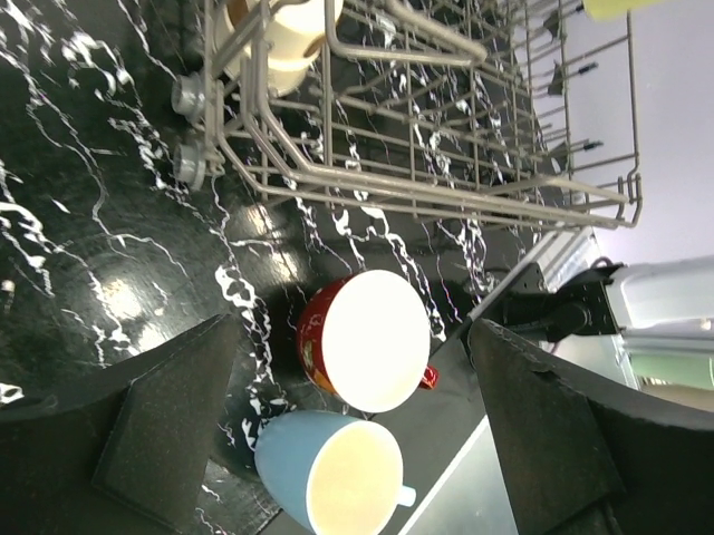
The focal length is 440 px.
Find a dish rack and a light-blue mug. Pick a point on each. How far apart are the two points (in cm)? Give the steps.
Dish rack: pixel (413, 117), depth ~ 45.7 cm
Light-blue mug: pixel (330, 467), depth ~ 32.8 cm
Offset in the image plane ~ 32.1 cm
Depth offset = 45.7 - 32.8 = 12.9 cm
Total distance = sqrt(offset in the image plane**2 + depth offset**2) = sqrt(32.1**2 + 12.9**2) = 34.6 cm
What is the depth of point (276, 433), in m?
0.336
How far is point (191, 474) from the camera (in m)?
0.111
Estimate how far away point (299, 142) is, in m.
0.403
